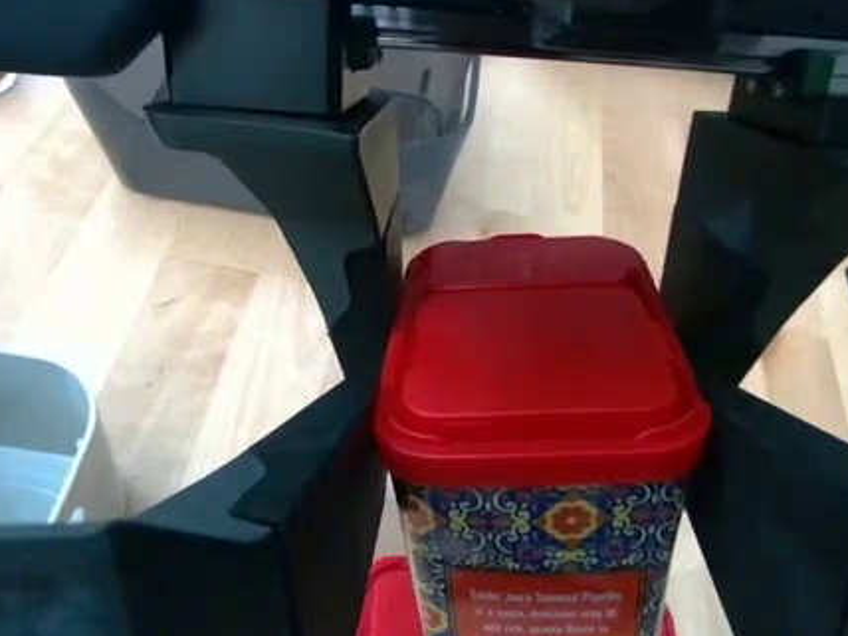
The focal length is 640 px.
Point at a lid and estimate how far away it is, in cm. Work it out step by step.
Pixel: (411, 434)
Opposite edges: (387, 361), (686, 361)
Span in the image = 686 - 387 = 299 px
True span ≈ 4.3 cm
Distance from the camera = focal length · true span / span in the image = 640 · 4.3 / 299 = 9.2 cm
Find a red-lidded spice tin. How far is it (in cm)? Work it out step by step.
Pixel: (539, 407)
Opposite edges: (377, 438), (706, 438)
Span in the image = 706 - 377 = 329 px
True span ≈ 4.3 cm
Distance from the camera = focal length · true span / span in the image = 640 · 4.3 / 329 = 8.4 cm
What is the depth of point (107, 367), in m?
0.290
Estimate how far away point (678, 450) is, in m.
0.082
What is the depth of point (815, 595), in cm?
6.6
